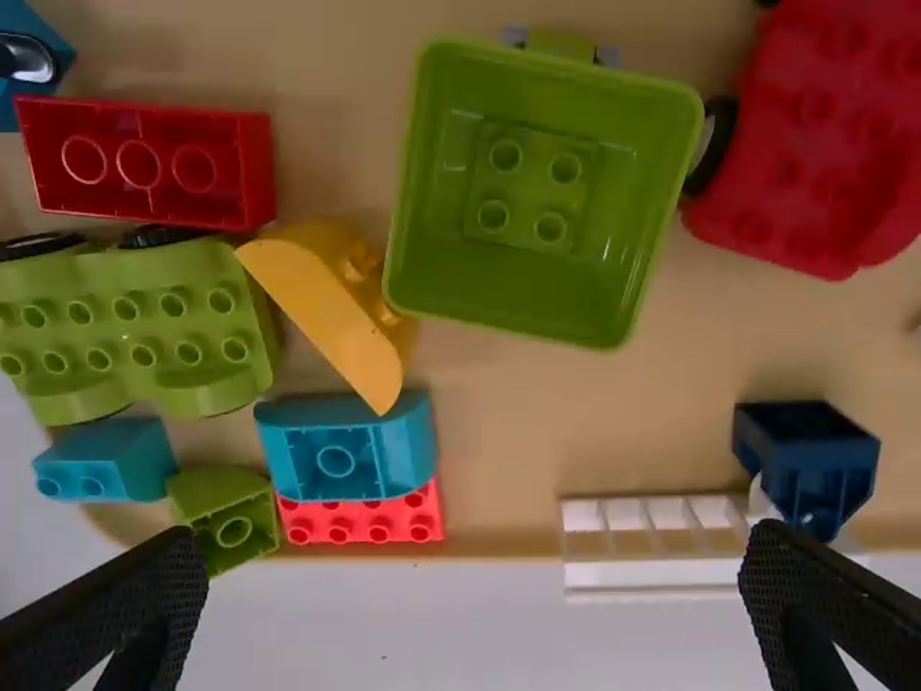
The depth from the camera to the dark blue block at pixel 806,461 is 171 mm.
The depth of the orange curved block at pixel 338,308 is 162 mm.
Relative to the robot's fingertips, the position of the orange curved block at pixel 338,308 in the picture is higher.
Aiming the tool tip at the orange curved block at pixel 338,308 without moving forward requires 39 mm to the left and 12 mm up.
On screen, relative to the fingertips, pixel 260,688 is lower.
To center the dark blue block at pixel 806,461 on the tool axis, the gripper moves 102 mm to the right and 33 mm down.
